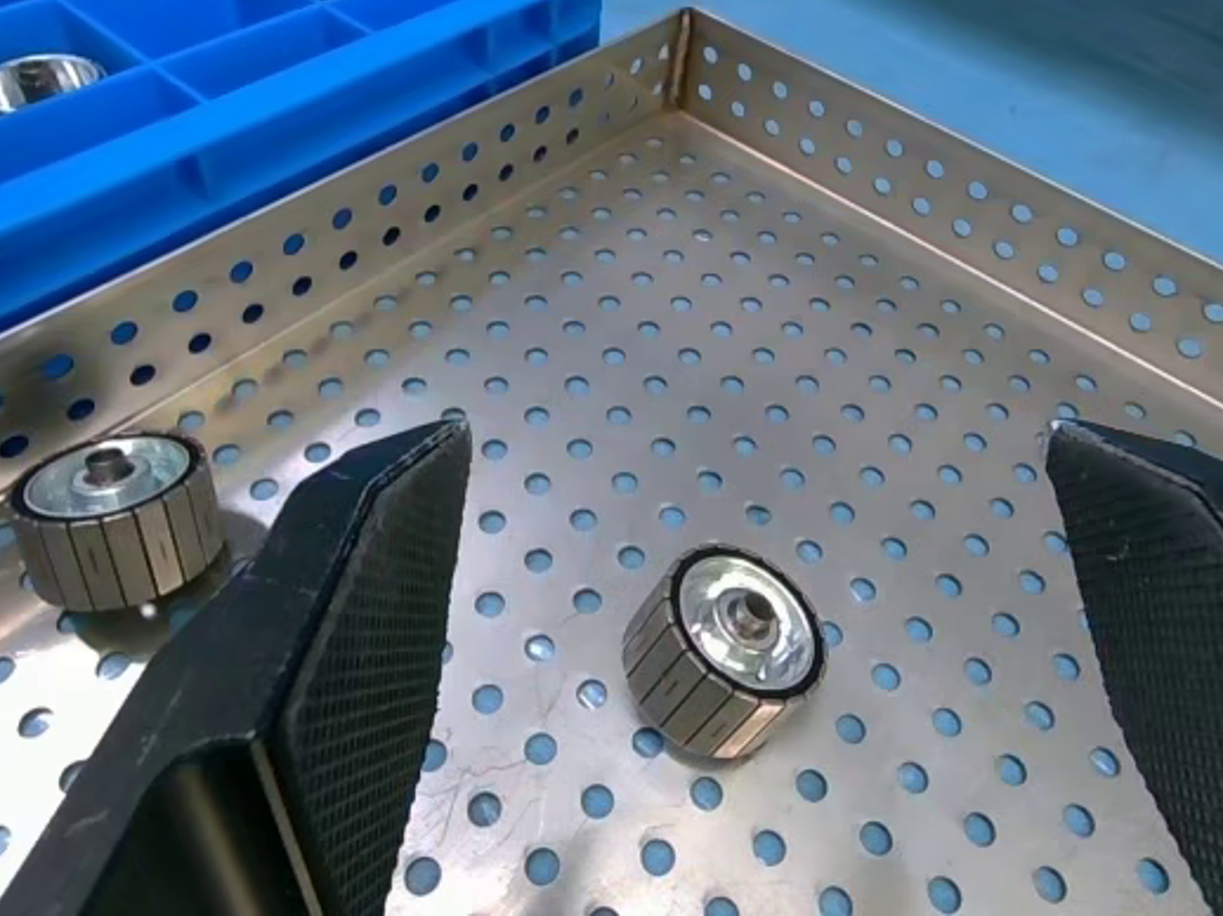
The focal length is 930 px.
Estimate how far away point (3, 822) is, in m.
0.16
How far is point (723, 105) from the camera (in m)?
0.33
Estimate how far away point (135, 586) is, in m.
0.18
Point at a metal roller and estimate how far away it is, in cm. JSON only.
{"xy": [726, 657], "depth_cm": 17.3}
